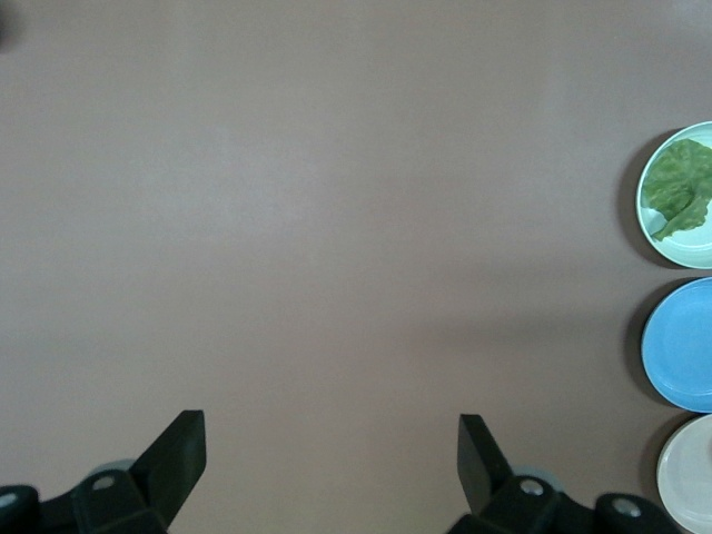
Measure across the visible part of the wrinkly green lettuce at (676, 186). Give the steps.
Physical size ≈ 12.2 cm
Opposite edges: (676, 141), (676, 230)
Size in the image = 230 − 141 = 89 px
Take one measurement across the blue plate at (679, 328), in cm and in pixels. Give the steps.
Physical size ≈ 16.7 cm
Opposite edges: (676, 289), (676, 404)
Size in the image = 404 − 289 = 115 px
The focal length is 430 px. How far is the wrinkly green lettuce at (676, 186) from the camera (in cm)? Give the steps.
Distance = focal length × physical size / size in the image = 430 × 12.2 / 89 = 58.9 cm
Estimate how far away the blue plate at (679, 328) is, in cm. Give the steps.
Distance = focal length × physical size / size in the image = 430 × 16.7 / 115 = 62.4 cm
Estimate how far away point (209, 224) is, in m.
0.624
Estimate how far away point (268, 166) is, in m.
0.614
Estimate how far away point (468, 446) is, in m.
0.135
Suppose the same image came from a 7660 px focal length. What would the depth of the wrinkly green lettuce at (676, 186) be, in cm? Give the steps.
Distance = focal length × physical size / size in the image = 7660 × 12.2 / 89 = 1050.0 cm
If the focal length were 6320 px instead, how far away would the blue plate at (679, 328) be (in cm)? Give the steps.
Distance = focal length × physical size / size in the image = 6320 × 16.7 / 115 = 917.8 cm
